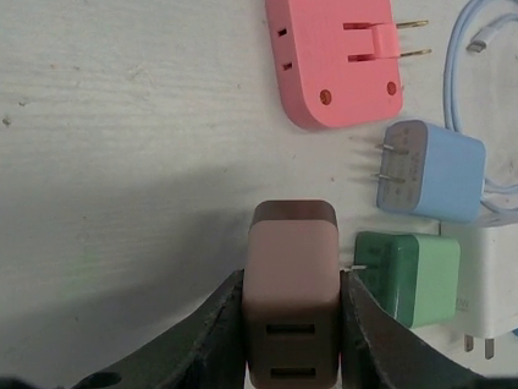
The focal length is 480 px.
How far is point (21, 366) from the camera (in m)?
0.140
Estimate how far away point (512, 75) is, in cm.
28.4
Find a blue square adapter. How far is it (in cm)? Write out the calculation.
Location: (433, 165)
Edge pixels: (381, 162), (483, 177)
Size in pixels = sqrt((483 - 381)**2 + (177 - 162)**2) = 103 px
Physical size ~ 4.8 cm
Depth = focal length * physical size / size in pixels = 480 * 4.8 / 103 = 22.4 cm
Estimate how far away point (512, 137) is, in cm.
28.6
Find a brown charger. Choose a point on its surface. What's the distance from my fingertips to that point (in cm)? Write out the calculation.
Where the fingertips would meet: pixel (296, 278), depth ~ 14.8 cm
Brown charger: pixel (292, 269), depth ~ 12.6 cm
Ahead = object depth - fingertip depth = 12.6 - 14.8 = -2.2 cm
Right of the fingertips ~ 0.0 cm
Down from the fingertips ~ -0.6 cm
Total distance = sqrt(ahead**2 + right**2 + down**2) = sqrt((-2.2)**2 + 0.0**2 + (-0.6)**2) = 2.3 cm
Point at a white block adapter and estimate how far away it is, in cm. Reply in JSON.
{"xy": [499, 294], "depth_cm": 23.2}
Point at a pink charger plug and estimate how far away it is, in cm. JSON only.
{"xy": [332, 29], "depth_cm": 18.3}
